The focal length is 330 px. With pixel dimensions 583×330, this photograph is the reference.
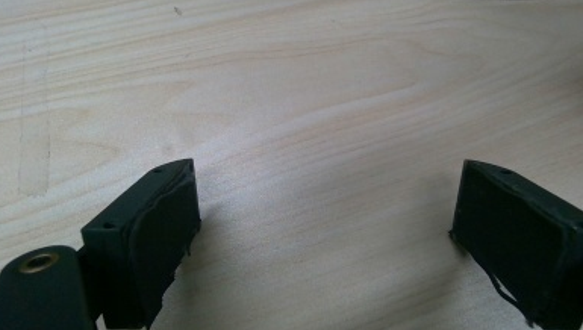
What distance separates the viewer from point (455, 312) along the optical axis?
3.78 inches

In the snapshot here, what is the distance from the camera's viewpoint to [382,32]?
0.15 meters

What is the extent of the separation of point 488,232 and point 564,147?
2.89 inches

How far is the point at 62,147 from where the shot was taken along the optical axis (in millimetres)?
123

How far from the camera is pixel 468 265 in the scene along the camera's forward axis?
4.03 inches

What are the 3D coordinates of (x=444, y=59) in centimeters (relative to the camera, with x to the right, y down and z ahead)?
(6.7, -4.6, 14.2)

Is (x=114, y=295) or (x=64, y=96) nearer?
(x=114, y=295)

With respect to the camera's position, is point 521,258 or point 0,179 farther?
point 0,179

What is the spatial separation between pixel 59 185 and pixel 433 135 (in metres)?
0.14

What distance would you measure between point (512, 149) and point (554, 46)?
64 mm

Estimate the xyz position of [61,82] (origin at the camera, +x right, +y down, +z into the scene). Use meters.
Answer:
(-0.096, -0.034, 0.138)

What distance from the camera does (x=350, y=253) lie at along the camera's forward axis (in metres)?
0.10

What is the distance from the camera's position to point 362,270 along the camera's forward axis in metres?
0.10

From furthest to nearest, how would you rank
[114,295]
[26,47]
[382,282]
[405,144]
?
[26,47], [405,144], [382,282], [114,295]

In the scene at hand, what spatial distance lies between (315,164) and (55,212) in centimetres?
9.0

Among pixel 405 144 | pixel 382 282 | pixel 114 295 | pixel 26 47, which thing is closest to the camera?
pixel 114 295

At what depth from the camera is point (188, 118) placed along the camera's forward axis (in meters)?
0.13

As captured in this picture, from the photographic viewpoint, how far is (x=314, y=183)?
116 millimetres

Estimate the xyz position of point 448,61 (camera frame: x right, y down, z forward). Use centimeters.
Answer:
(6.9, -4.6, 14.2)

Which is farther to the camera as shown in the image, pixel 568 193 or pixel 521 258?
pixel 568 193

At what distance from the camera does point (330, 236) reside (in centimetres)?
10.7

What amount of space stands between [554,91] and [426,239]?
0.09m
